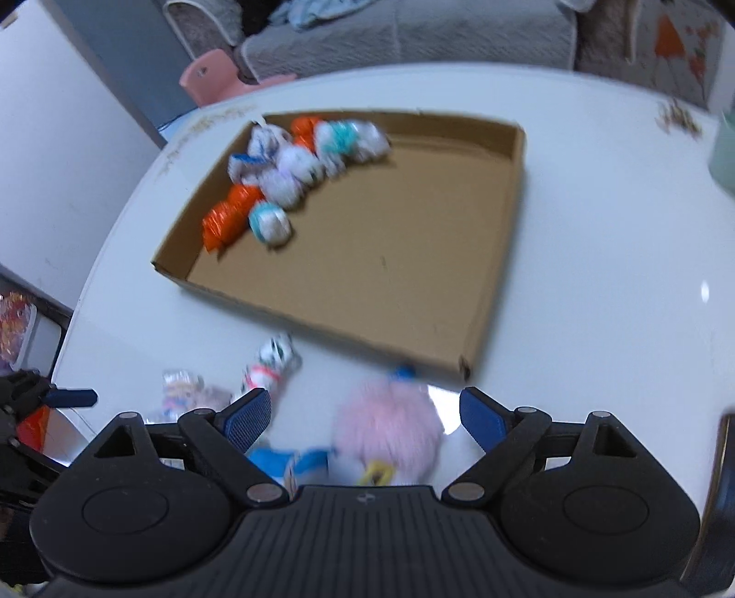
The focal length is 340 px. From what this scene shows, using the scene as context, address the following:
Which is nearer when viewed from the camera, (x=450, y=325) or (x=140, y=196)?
(x=450, y=325)

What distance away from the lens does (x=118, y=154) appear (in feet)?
2.535

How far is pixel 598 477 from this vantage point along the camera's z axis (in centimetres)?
5.3

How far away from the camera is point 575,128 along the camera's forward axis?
0.797 feet

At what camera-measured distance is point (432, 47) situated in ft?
2.118

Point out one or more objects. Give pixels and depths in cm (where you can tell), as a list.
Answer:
- pink stool (211, 75): 66.4 cm
- grey sofa (412, 37): 62.9 cm
- shallow cardboard box (500, 256)

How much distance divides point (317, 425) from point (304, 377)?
0.118 feet

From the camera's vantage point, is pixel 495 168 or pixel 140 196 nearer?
pixel 495 168

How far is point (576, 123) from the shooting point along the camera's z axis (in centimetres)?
24.5

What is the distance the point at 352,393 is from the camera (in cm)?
22.1

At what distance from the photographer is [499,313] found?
0.212 meters

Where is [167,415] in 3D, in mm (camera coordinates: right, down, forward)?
(-167, 80, 239)

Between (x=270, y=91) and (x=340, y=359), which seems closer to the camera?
(x=340, y=359)

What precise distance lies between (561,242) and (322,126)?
0.761 feet

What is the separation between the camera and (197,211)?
0.293 meters

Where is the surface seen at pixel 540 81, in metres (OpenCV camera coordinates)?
(0.202, -0.277, 0.276)

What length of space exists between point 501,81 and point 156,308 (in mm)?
457

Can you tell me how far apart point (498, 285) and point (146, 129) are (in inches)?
47.84
